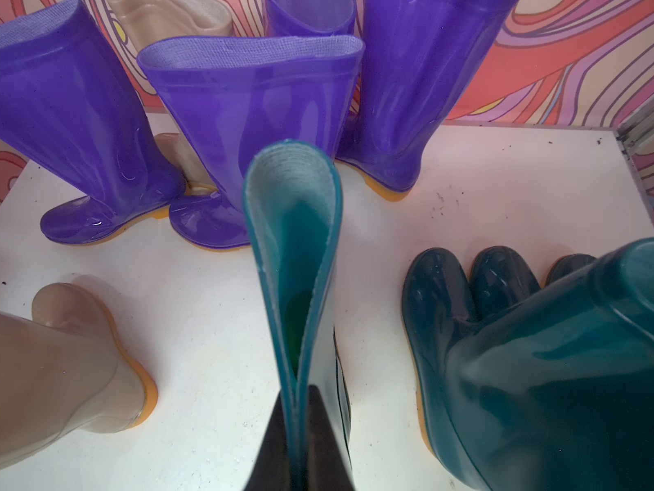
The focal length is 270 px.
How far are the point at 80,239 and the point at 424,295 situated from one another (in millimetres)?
534

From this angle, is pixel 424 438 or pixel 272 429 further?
pixel 424 438

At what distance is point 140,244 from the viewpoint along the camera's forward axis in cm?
43.9

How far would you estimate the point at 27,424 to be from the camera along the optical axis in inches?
6.96

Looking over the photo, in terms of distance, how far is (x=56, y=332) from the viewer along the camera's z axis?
24.6cm

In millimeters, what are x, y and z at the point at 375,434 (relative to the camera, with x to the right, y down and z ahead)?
(58, 215, 343)

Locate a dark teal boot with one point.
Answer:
[292,204]

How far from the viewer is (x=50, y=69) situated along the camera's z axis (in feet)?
0.786

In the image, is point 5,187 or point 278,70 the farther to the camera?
point 5,187

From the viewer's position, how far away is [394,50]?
0.993 feet

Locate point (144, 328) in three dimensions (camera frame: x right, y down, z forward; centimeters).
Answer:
(-27.3, 11.6, 38.5)

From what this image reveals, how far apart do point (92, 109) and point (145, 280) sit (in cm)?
23.7

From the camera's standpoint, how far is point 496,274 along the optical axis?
376 mm

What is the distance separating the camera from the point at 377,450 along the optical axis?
33.6 centimetres

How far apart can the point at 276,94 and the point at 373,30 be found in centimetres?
15.4

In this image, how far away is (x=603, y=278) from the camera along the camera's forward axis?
144mm

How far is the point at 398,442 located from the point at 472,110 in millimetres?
543

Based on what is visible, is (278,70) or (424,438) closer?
(278,70)
